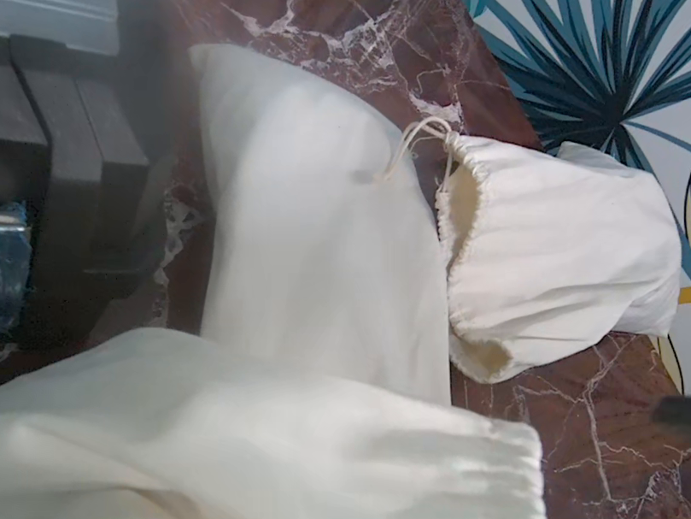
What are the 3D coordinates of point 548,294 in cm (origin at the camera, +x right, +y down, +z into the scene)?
(13.8, 2.7, 45.5)

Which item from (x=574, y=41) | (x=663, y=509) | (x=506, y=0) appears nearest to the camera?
(x=663, y=509)

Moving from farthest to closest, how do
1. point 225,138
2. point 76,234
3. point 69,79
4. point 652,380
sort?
point 652,380 → point 225,138 → point 76,234 → point 69,79

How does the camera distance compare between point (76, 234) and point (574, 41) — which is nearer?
point (76, 234)

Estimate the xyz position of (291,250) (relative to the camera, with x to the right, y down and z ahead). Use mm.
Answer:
(-37, -4, 367)

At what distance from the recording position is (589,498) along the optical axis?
494mm

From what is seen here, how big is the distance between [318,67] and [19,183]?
0.405m

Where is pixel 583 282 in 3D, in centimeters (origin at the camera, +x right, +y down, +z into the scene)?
(16.8, 2.0, 47.7)

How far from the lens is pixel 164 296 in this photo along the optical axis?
0.360 meters

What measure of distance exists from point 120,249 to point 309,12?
41.7 cm

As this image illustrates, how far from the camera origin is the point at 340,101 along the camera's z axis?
0.428 m

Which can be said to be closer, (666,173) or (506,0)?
(666,173)

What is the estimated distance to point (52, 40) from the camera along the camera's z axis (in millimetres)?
176

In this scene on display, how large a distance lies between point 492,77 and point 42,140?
604 mm

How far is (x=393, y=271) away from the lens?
39.7 cm

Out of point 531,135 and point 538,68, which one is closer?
point 531,135

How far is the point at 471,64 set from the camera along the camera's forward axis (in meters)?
0.698

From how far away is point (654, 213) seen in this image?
1.744ft

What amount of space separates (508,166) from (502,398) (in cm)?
17.9

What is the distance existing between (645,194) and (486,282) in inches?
6.77

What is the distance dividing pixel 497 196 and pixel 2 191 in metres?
0.310

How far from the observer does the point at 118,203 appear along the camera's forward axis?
0.666 feet

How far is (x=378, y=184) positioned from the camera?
0.419 meters
